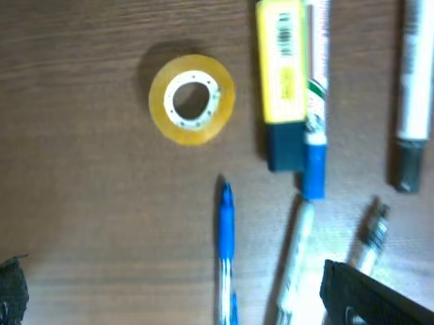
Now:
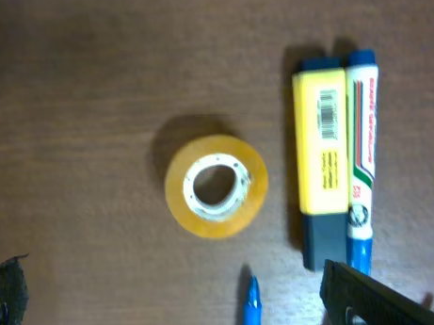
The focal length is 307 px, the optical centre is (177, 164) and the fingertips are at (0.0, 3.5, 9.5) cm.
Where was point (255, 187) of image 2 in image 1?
[224, 100]
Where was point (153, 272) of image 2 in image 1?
[141, 182]
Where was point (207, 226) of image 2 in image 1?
[185, 135]
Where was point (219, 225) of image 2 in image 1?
[196, 134]
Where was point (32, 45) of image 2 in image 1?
out of view
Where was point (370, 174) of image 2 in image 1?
[322, 88]
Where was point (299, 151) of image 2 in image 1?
[262, 68]
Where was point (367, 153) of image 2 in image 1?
[319, 68]
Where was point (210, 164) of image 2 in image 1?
[186, 81]
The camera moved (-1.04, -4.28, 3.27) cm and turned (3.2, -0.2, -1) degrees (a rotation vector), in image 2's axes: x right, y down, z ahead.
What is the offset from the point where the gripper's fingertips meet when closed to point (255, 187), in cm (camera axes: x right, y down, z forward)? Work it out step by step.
In image 1: (224, 100)
Lens distortion: small
Corrected for the turn = (224, 100) rotated by (-3.2, 0.2, 1) degrees = (226, 119)
Shift in y = 119 − 187 = -68 px
Pixels from centre = 119 − 164 = -45 px
Depth = (focal length × move down − pixels from centre × move ahead) / shift = (307 × (-4.28) − (-45) × 3.27) / (-68) = (-1313.96 − (-147.15)) / (-68) = -1166.81 / (-68) = 17.2 cm
Right of the camera = (x − centre x) × depth / focal length = (255 − 177) × 17.2 / 307 = 4.4 cm
Down from the camera = (y − centre y) × depth / focal length = (187 − 164) × 17.2 / 307 = 1.3 cm
Offset = (right, down, depth) − fingertips = (4.4, 1.3, 17.2) − (0.0, 3.5, 9.5) = (4.4, -2.2, 7.7) cm
Between the fingers? no
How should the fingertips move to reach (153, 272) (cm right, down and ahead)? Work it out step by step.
In image 1: (141, 182)
Lens distortion: small
Corrected for the turn = (141, 182) rotated by (-3.2, 0.2, 1) degrees = (141, 199)
Shift in y = 199 − 272 = -73 px
Pixels from centre = 199 − 164 = 35 px
Depth = (focal length × move down − pixels from centre × move ahead) / shift = (307 × (-4.28) − 35 × 3.27) / (-73) = (-1313.96 − 114.45) / (-73) = -1428.41 / (-73) = 19.6 cm
Right of the camera = (x − centre x) × depth / focal length = (153 − 177) × 19.6 / 307 = -1.5 cm
Down from the camera = (y − centre y) × depth / focal length = (272 − 164) × 19.6 / 307 = 6.9 cm
Offset = (right, down, depth) − fingertips = (-1.5, 6.9, 19.6) − (0.0, 3.5, 9.5) = (-1.5, 3.4, 10.1) cm
Between the fingers? no
